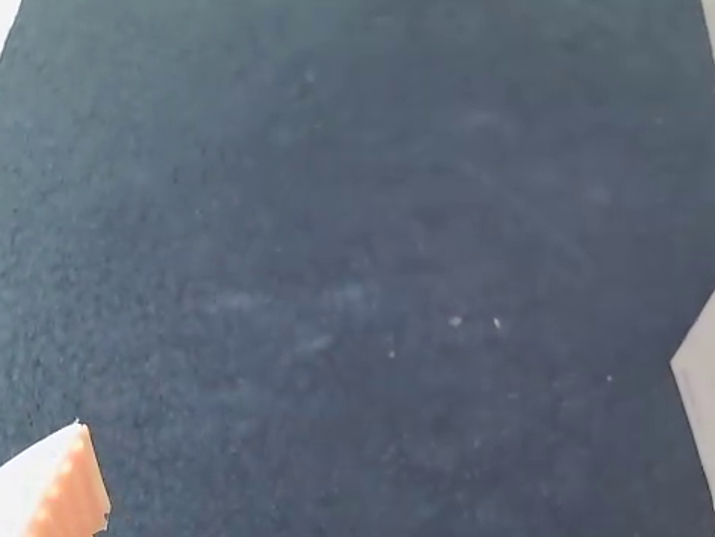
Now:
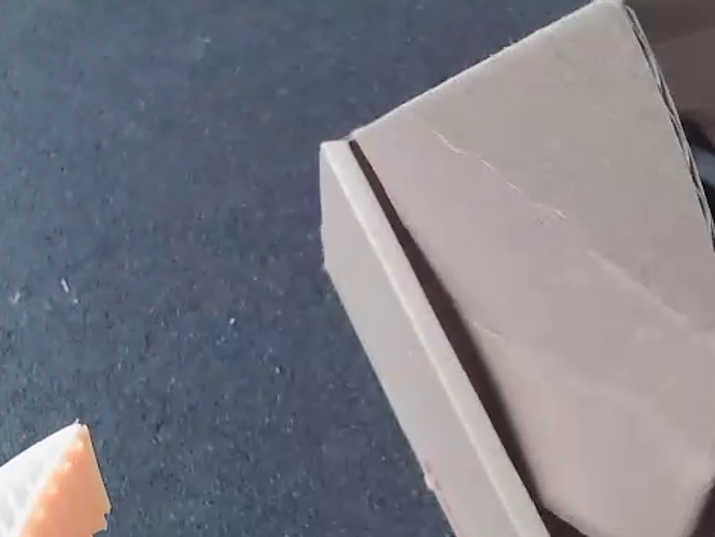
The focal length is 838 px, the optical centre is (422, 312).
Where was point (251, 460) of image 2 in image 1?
[607, 466]
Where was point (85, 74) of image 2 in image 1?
[519, 189]
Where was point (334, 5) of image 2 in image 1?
[689, 197]
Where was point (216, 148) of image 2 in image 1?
[610, 268]
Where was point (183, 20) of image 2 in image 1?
[590, 175]
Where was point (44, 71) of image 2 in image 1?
[487, 176]
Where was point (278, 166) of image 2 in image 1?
[649, 292]
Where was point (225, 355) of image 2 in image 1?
[602, 397]
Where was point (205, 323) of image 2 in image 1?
[593, 375]
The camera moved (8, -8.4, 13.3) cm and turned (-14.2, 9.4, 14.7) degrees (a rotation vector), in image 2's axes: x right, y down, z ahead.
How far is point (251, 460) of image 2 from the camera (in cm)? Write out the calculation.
Match in image 1: (607, 466)
Lens distortion: too large to triangulate
Estimated depth ≈ 25.1 cm
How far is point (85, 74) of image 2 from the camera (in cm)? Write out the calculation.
Match in image 1: (519, 189)
Lens distortion: too large to triangulate
Estimated depth ≈ 28.8 cm
